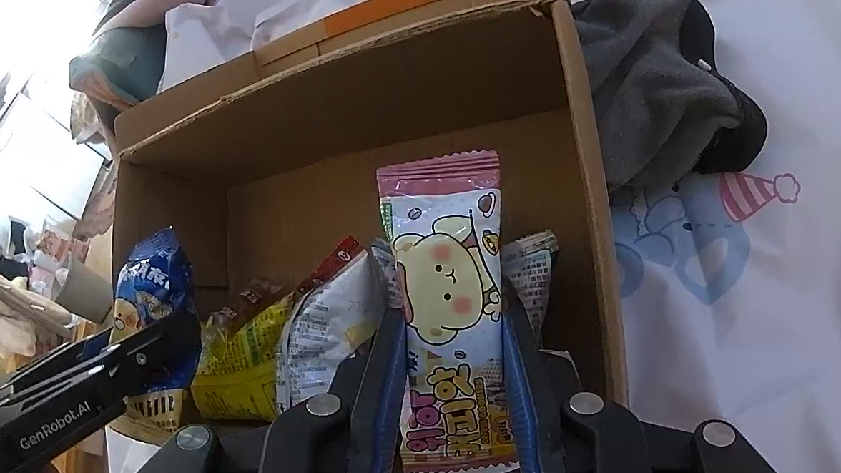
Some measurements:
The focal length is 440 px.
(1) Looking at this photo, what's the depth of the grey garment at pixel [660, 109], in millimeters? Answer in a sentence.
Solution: The distance between the lens and the grey garment at pixel [660, 109] is 214 millimeters.
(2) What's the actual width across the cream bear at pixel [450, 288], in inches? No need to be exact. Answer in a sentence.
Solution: A gripper closing on the cream bear at pixel [450, 288] needs an opening of about 1 inch.
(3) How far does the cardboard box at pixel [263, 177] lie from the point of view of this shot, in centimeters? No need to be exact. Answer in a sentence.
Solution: The estimated depth of the cardboard box at pixel [263, 177] from the camera is 30 centimeters.
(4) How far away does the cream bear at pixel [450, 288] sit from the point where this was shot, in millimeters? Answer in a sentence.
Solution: In camera coordinates, the cream bear at pixel [450, 288] has a depth of 118 millimeters.
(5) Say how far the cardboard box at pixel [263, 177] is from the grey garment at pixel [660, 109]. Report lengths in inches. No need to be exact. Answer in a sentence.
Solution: Between the cardboard box at pixel [263, 177] and the grey garment at pixel [660, 109], the distance is 11 inches.
